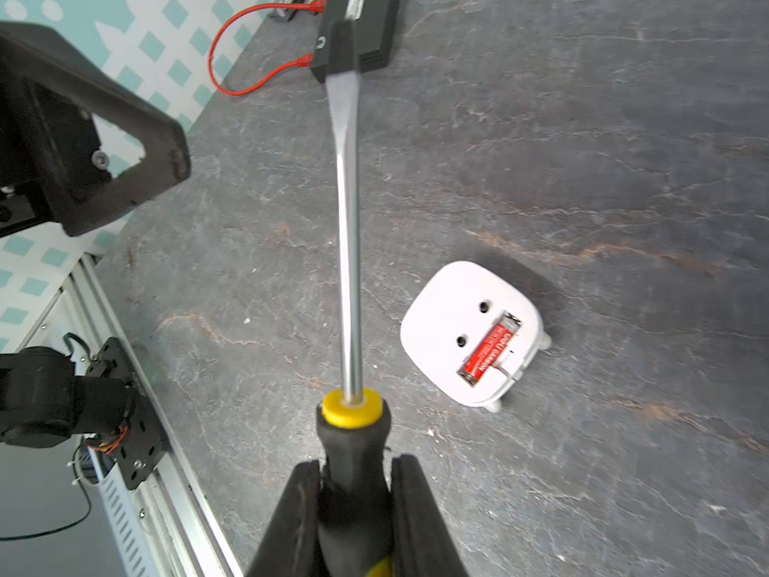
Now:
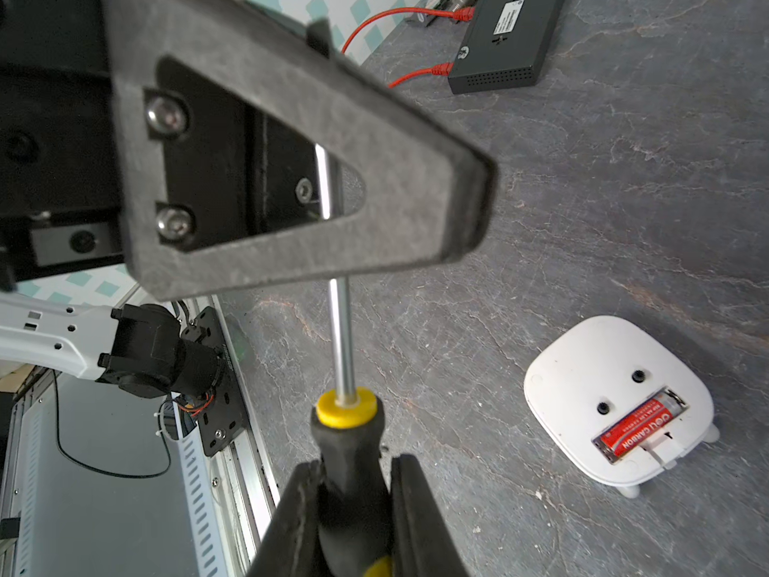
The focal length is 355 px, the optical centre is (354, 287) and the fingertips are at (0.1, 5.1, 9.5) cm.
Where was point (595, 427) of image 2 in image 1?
[458, 359]
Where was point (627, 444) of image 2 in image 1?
[483, 367]
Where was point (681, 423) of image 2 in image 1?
[518, 338]
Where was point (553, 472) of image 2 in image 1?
[439, 409]
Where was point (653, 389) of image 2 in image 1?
[495, 316]
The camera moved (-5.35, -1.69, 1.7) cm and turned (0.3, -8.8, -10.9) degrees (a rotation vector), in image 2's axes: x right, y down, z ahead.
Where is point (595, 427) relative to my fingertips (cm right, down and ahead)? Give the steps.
Same point in image 1: (458, 359)
Lens distortion: small
With the camera's turn undone = (458, 359) rotated by (-0.3, 8.8, 10.9) degrees = (503, 390)
Disparity in x = 503 − 595 = -92 px
Pixels from centre = 503 − 354 = 149 px
Depth = (focal length × move right − pixels from centre × move ahead) / disparity = (355 × (-5.35) − 149 × 1.7) / (-92) = (-1899.25 − 253.3) / (-92) = -2152.55 / (-92) = 23.4 cm
Right of the camera ≈ 16.0 cm
Down from the camera ≈ 8.7 cm
From the fingertips = (right, down, depth) − fingertips = (16.0, 8.7, 23.4) − (0.1, 5.1, 9.5) = (15.9, 3.6, 13.9) cm
Is that point where the fingertips would close? no
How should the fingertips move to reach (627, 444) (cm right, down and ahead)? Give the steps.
Same point in image 1: (483, 367)
Lens distortion: small
With the camera's turn undone = (483, 367) rotated by (-0.3, 8.8, 10.9) degrees = (529, 404)
Disparity in x = 529 − 627 = -98 px
Pixels from centre = 529 − 354 = 175 px
Depth = (focal length × move right − pixels from centre × move ahead) / disparity = (355 × (-5.35) − 175 × 1.7) / (-98) = (-1899.25 − 297.5) / (-98) = -2196.75 / (-98) = 22.4 cm
Right of the camera ≈ 17.3 cm
Down from the camera ≈ 9.3 cm
From the fingertips = (right, down, depth) − fingertips = (17.3, 9.3, 22.4) − (0.1, 5.1, 9.5) = (17.2, 4.2, 12.9) cm
Is that point where the fingertips would close? no
